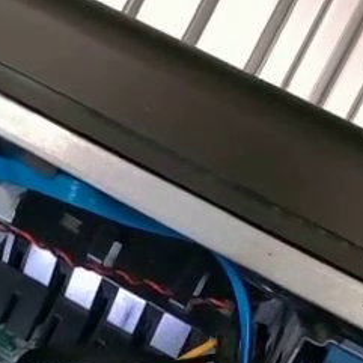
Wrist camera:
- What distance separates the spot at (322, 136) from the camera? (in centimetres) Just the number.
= 16.1
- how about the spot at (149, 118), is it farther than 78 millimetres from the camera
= yes
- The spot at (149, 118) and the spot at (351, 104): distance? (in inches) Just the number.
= 7.9
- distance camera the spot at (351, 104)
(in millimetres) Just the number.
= 337
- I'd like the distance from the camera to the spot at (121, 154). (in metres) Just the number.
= 0.169
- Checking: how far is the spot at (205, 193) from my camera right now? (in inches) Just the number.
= 6.5
